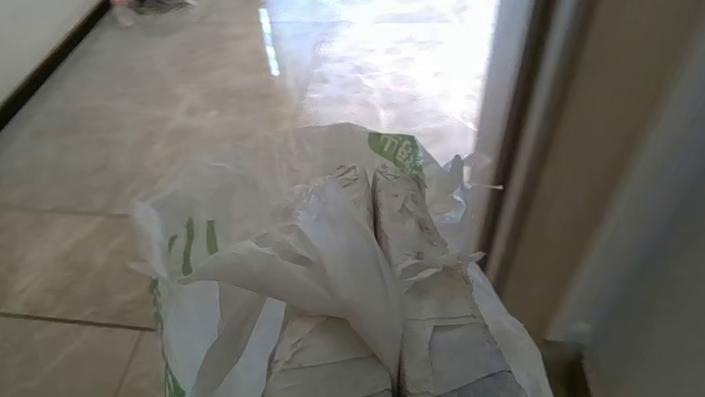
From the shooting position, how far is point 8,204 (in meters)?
1.043

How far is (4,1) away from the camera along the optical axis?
1242 mm

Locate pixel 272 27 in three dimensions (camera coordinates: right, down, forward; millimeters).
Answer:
(-252, -532, 1534)

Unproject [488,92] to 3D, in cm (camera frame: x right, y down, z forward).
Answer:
(16.9, -13.2, 63.1)

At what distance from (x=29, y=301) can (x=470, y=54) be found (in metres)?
1.195

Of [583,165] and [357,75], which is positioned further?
[357,75]

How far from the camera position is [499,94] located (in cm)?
56.2

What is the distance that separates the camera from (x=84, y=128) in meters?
1.224

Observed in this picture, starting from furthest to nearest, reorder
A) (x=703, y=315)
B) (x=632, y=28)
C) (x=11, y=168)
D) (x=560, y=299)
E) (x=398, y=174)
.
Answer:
(x=11, y=168) > (x=560, y=299) > (x=703, y=315) > (x=632, y=28) > (x=398, y=174)

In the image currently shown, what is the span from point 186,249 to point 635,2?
34.4 centimetres

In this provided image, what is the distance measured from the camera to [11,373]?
0.769m

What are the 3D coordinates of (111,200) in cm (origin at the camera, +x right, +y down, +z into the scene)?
(-52.4, 0.4, 103.8)

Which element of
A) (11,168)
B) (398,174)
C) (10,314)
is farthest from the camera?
(11,168)

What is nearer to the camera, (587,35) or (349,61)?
(587,35)

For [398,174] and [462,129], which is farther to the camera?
[462,129]

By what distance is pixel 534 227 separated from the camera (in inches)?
20.62

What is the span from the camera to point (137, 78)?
4.489 ft

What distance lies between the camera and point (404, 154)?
0.892 feet

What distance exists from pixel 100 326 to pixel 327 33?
3.424 feet

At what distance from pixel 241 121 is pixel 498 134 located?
796mm

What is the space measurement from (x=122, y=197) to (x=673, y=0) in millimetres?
1019

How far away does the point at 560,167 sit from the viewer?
0.465 metres

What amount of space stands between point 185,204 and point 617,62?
339 mm
